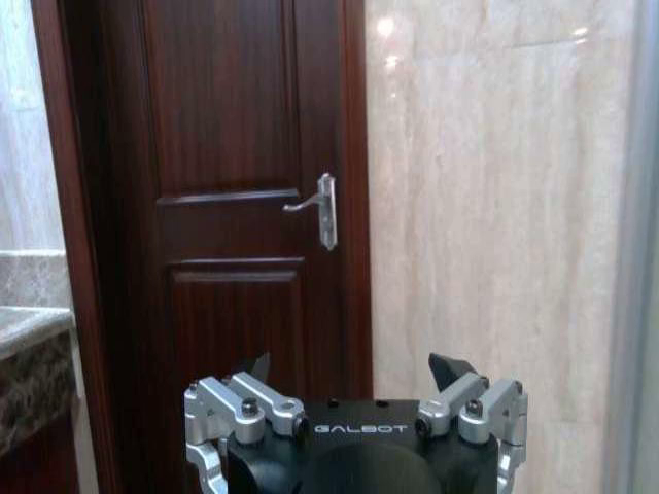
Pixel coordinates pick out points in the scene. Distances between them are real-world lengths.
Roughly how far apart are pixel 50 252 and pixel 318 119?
774 mm

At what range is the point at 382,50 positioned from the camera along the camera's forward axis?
699 millimetres

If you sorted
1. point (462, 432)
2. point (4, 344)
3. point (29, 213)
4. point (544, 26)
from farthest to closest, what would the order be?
point (29, 213)
point (4, 344)
point (544, 26)
point (462, 432)

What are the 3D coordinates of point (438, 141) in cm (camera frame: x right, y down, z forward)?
(20.9, -17.1, 69.8)

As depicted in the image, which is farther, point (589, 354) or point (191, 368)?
point (191, 368)

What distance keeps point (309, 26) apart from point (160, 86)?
0.43m

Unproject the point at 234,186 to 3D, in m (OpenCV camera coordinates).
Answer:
(-0.273, -0.131, 0.898)

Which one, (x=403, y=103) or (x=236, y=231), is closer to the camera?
(x=403, y=103)

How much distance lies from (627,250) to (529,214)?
0.565ft

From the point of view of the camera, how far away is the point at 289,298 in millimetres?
904

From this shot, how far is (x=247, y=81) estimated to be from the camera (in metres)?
0.86

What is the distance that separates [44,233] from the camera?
0.91 metres

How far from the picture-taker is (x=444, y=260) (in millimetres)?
723

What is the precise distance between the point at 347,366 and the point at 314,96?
49.4 centimetres

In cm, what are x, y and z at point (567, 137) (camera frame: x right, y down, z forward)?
(44.8, -16.7, 65.8)

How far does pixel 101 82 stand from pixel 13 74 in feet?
0.66

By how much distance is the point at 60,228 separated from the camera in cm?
89.9

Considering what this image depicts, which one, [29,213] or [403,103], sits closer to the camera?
[403,103]

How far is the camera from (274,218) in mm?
886

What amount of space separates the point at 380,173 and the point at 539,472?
60.4cm

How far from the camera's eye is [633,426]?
0.64 meters

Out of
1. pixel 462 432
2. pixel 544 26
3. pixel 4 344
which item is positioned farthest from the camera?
pixel 4 344

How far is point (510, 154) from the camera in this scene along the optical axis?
678 millimetres
